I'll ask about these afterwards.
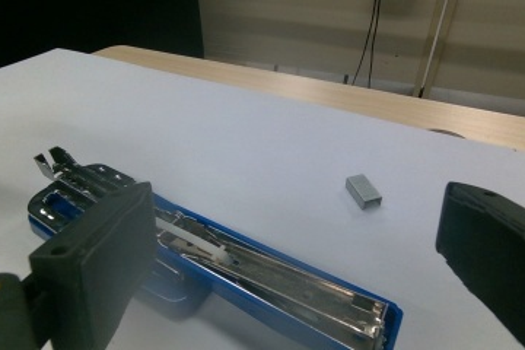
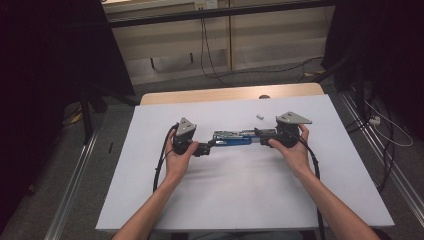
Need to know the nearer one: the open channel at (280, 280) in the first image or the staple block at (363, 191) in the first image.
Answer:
open channel
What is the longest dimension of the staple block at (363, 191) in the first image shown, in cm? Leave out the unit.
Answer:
2.5
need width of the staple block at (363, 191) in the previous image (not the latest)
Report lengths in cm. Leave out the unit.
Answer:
1.5
